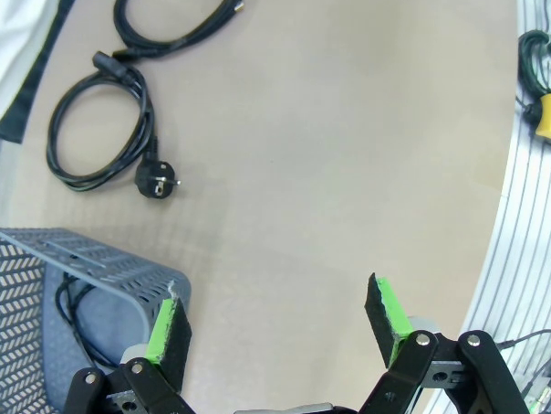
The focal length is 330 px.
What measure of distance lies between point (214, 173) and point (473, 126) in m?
0.285

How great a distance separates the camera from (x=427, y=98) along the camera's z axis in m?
0.316

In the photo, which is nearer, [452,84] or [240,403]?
[452,84]

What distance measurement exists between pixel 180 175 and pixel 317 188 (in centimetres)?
14.3

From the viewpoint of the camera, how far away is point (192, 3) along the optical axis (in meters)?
0.334

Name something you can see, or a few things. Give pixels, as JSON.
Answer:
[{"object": "plug cable", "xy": [99, 127]}]

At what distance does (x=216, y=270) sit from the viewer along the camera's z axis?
33.5 cm

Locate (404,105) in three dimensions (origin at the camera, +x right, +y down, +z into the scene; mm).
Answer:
(135, -107, 318)

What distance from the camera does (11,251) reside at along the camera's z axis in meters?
0.285

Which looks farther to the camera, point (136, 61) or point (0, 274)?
point (136, 61)

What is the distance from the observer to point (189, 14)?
0.334 metres

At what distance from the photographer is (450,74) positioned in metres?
0.313

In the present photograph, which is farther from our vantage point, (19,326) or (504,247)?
(504,247)

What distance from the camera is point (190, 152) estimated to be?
0.335 metres

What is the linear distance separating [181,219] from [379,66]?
0.873ft

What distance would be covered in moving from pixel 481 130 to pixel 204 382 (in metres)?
0.423

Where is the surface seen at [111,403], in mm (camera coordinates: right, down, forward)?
(-52, 62, 83)

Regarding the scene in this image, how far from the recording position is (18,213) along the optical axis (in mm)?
357
